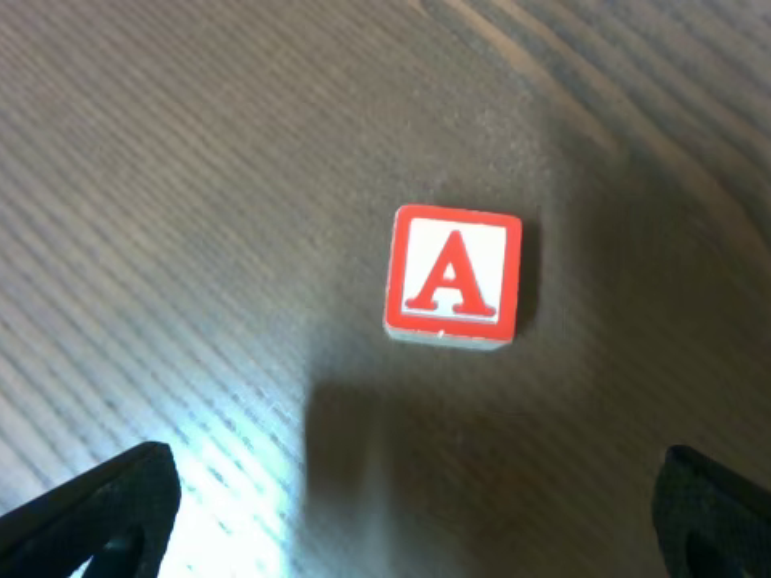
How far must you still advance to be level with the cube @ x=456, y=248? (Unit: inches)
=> 1.7 in.
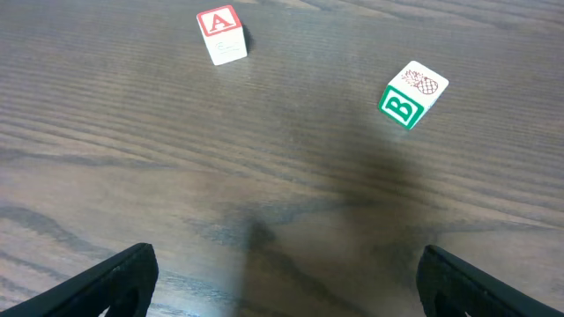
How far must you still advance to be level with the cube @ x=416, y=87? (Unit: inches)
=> 4.8 in.
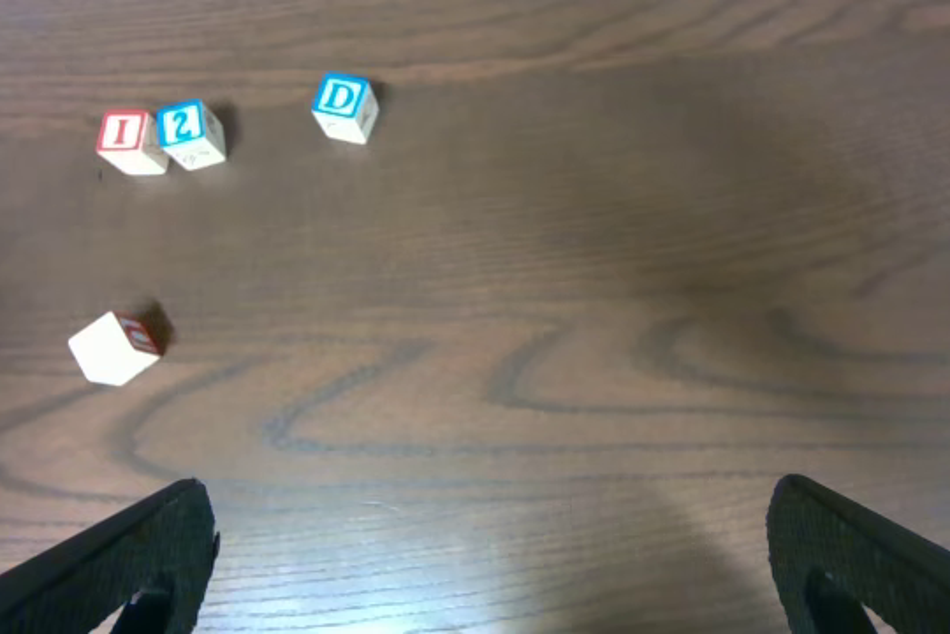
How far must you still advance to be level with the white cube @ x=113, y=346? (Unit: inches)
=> 8.8 in.
